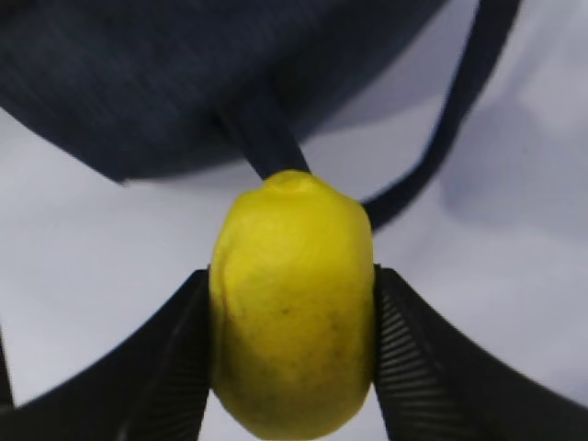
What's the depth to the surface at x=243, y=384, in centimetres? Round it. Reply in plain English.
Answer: Relative to the camera, the surface at x=243, y=384 sits at a depth of 10 centimetres.
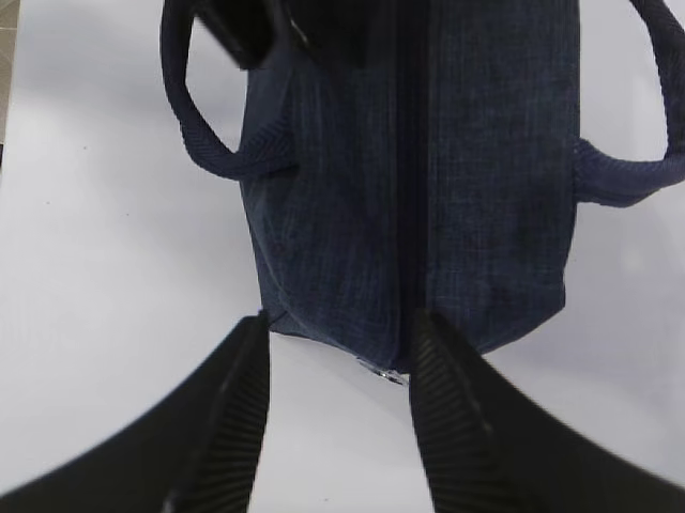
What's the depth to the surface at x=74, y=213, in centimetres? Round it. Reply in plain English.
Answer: Relative to the camera, the surface at x=74, y=213 sits at a depth of 33 centimetres.
